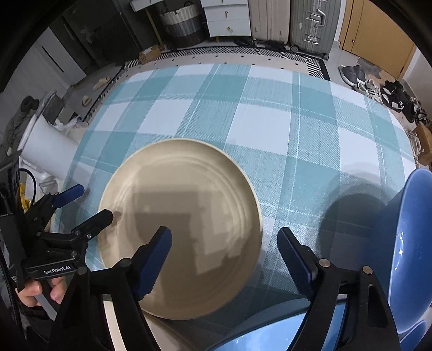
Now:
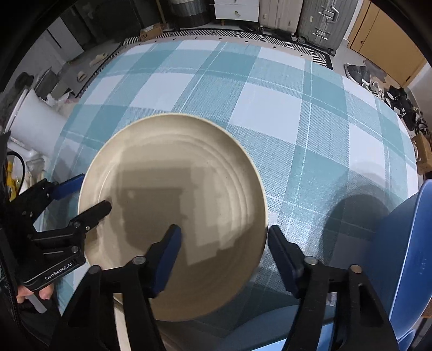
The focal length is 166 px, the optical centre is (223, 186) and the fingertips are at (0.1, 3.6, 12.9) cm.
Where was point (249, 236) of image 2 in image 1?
[247, 243]
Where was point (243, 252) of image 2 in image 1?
[243, 256]
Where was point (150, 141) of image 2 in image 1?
[159, 164]
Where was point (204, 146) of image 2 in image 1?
[205, 165]
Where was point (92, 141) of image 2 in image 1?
[105, 165]
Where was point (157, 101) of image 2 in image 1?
[161, 127]
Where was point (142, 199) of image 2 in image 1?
[156, 213]
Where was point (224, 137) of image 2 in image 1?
[221, 157]
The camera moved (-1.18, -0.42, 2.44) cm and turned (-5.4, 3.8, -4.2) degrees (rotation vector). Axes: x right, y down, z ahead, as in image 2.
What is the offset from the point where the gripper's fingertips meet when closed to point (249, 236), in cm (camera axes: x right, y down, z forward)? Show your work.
Same point in image 1: (247, 243)
Lens distortion: small
Corrected for the turn = (247, 243) rotated by (5.4, -3.8, 4.2) degrees = (232, 227)
Disparity in x = 232 - 249 = -17 px
Pixels from centre = 232 - 223 = 9 px
Depth = (focal length * move right - pixels from centre * move ahead) / disparity = (166 * (-1.18) - 9 * 2.44) / (-17) = (-195.88 - 21.96) / (-17) = -217.84 / (-17) = 12.8 cm
Right of the camera: about 2.1 cm
Down from the camera: about 4.0 cm
Offset = (right, down, depth) - fingertips = (2.1, 4.0, 12.8) - (0.1, 3.6, 12.9) = (2.0, 0.4, -0.1) cm
Is that point where the fingertips would close? yes
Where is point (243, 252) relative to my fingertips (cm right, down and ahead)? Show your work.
Same point in image 1: (243, 256)
Lens distortion: small
Corrected for the turn = (243, 256) rotated by (5.4, -3.8, 4.2) degrees = (227, 239)
Disparity in x = 227 - 243 = -16 px
Pixels from centre = 227 - 223 = 4 px
Depth = (focal length * move right - pixels from centre * move ahead) / disparity = (166 * (-1.18) - 4 * 2.44) / (-16) = (-195.88 - 9.76) / (-16) = -205.64 / (-16) = 12.9 cm
Right of the camera: about 1.6 cm
Down from the camera: about 5.5 cm
Offset = (right, down, depth) - fingertips = (1.6, 5.5, 12.9) - (0.1, 3.6, 12.9) = (1.5, 1.9, 0.0) cm
Is that point where the fingertips would close? maybe
